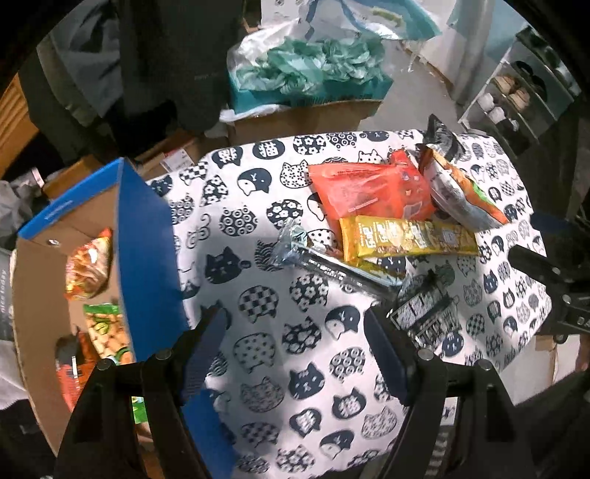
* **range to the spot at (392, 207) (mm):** 242
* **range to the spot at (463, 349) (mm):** 211
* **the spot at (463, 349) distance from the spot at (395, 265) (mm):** 155
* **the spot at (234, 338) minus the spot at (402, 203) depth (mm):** -47
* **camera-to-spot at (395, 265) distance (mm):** 249
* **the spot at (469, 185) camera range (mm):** 214
